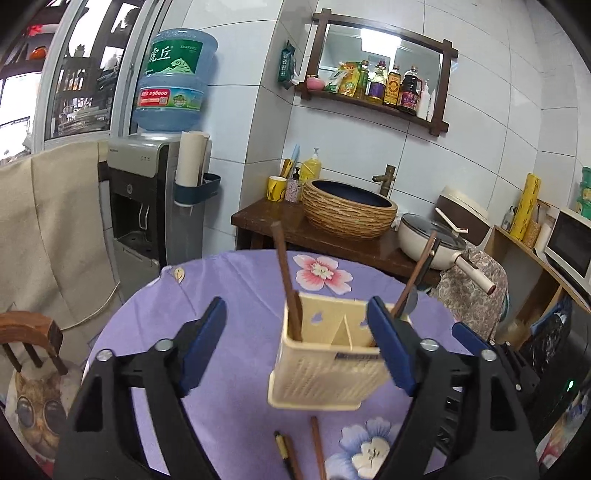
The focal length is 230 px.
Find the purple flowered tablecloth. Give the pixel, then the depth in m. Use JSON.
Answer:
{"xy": [236, 288], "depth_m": 0.440}

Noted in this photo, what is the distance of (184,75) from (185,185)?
37.7 centimetres

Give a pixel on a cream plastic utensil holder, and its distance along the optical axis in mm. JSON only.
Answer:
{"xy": [324, 369], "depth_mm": 192}

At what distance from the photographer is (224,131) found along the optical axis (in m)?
0.758

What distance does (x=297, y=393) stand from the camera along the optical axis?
0.224 metres

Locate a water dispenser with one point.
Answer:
(154, 206)

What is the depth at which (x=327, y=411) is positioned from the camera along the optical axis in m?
0.244

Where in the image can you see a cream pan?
[419,247]

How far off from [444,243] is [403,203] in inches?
18.65

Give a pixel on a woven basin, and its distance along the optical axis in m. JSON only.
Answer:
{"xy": [348, 214], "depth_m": 0.728}

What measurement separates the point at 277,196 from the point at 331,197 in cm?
37.4

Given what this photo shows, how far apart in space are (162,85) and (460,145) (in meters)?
1.321

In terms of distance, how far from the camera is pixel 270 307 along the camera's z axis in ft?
1.368

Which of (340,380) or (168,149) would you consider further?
(168,149)

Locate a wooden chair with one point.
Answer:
[25,335]

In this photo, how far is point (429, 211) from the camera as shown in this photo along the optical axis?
104.4 cm

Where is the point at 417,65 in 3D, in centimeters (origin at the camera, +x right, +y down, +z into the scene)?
(61.8, -87.9, 77.4)

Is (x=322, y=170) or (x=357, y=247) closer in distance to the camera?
(x=357, y=247)

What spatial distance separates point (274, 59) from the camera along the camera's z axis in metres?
0.659

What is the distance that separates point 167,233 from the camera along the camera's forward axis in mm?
707

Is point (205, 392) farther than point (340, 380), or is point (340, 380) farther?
point (205, 392)

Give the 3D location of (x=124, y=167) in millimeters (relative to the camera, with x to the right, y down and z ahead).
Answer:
(-581, -242, 583)

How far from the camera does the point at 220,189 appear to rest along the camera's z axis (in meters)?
0.852
